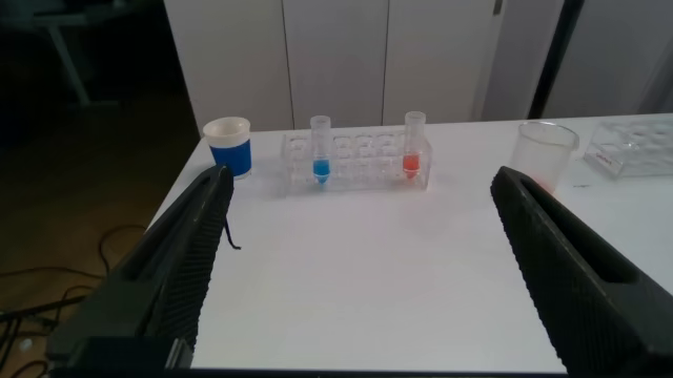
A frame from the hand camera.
When pixel column 426, row 169 and pixel column 82, row 249 are compared by distance to the camera, the closer is pixel column 426, row 169.
When pixel column 188, row 289 and pixel column 494, row 322 are compared by distance to the camera, the closer is pixel column 188, row 289.
When pixel column 241, row 44 and pixel column 267, row 338 are compared by distance to the camera, the closer is pixel column 267, row 338.
Along the camera's viewing axis, pixel column 296, row 79 is 141.8 centimetres out.
distance from pixel column 296, row 79 to pixel column 82, row 249 is roughly 126.3 centimetres
